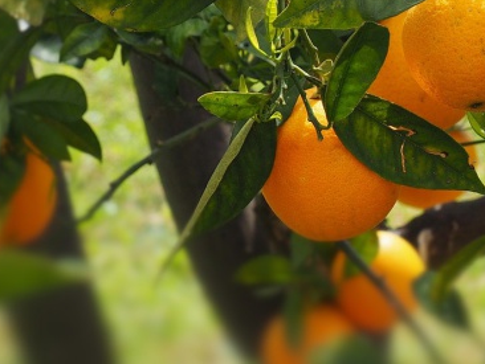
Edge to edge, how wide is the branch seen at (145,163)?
0.5 centimetres
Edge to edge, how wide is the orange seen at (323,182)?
7.1 centimetres
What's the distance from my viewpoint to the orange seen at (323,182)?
72.6 centimetres
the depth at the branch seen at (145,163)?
87.4 centimetres
